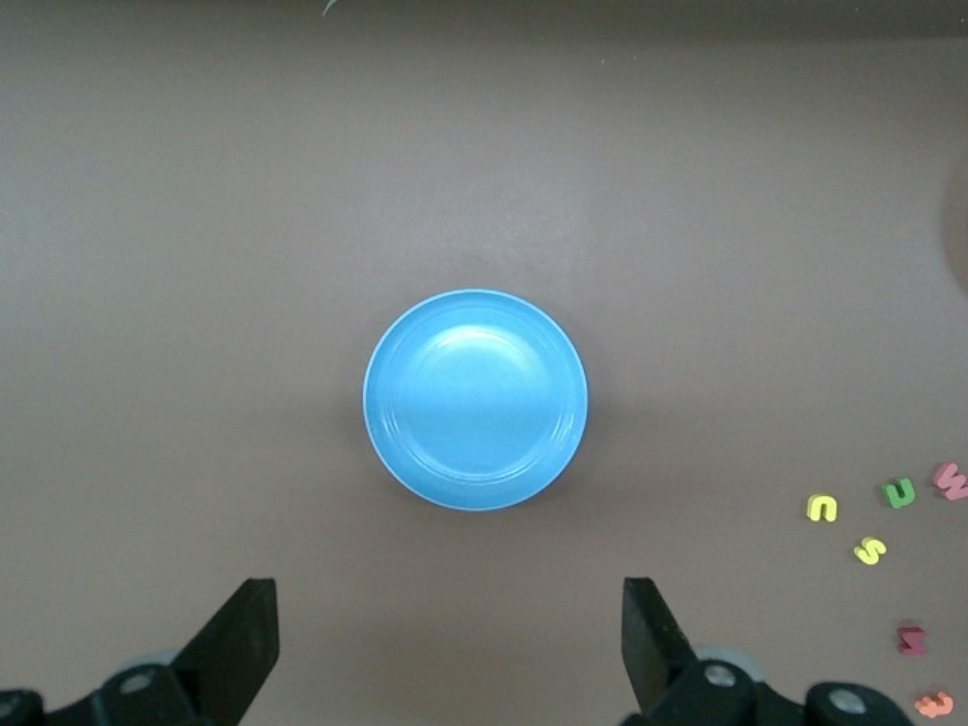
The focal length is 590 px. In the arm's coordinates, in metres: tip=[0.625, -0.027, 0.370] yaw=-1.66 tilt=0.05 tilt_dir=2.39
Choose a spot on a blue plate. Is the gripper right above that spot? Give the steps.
Blue plate: at (475, 400)
Going straight down, the gripper lands at: (490, 386)
Offset right in the picture ≈ -0.014 m
Offset up in the picture ≈ -0.012 m
Picture right, in the arm's axes = (cos(yaw), sin(yaw)) = (cos(-1.66), sin(-1.66)) = (-0.089, -0.996)
Picture up, in the arm's axes = (-sin(yaw), cos(yaw)) = (0.996, -0.089)
Move = offset right × picture right + offset up × picture up = -0.014 × (-0.089, -0.996) + (-0.012) × (0.996, -0.089) = (-0.011, 0.015) m
Target = tip + move = (0.625, -0.027) + (-0.011, 0.015) = (0.614, -0.012) m
Distance to move = √((-0.011)² + 0.015²) = 0.019 m
Lined up (within 0.02 m)? 0.019 < 0.02, so yes
